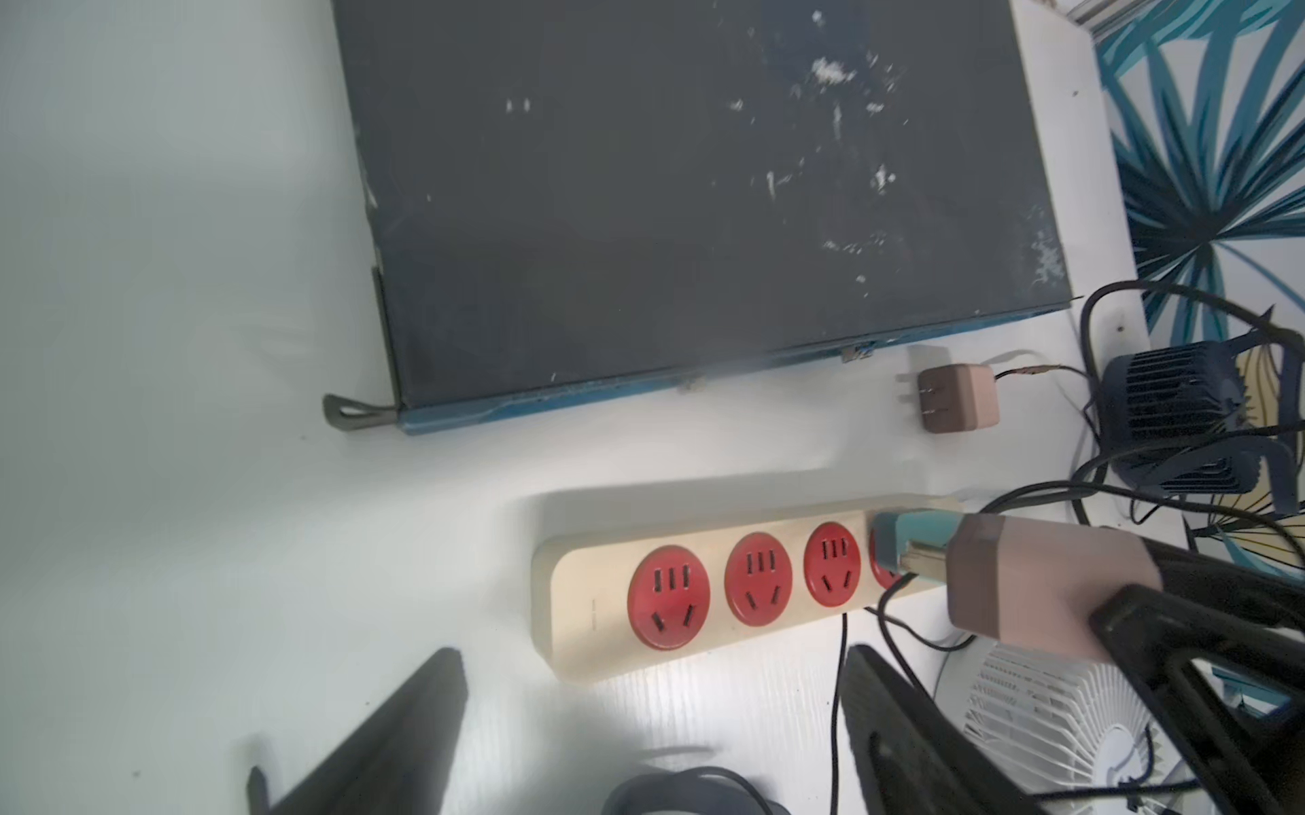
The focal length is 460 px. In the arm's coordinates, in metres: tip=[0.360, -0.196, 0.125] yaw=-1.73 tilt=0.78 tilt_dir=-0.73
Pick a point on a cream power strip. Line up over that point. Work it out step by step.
Cream power strip: at (641, 598)
Where the gripper would land: (548, 590)
Offset right in the image ≈ 0.035 m
Offset up in the image ≈ -0.005 m
Image right, in the arm's axes = (cos(yaw), sin(yaw)) = (cos(-1.73), sin(-1.73)) = (-0.159, -0.987)
Image up, in the arm's axes = (-sin(yaw), cos(yaw)) = (0.987, -0.159)
Move = offset right × image right + offset up × image up = 0.035 × (-0.159, -0.987) + (-0.005) × (0.987, -0.159) = (-0.011, -0.034) m
Target = tip + move = (0.360, -0.196) + (-0.011, -0.034) = (0.349, -0.230) m
Length of the move = √((-0.011)² + (-0.034)²) = 0.036 m
Lined up to begin with (within 0.02 m)? 0.036 ≥ 0.02, so no
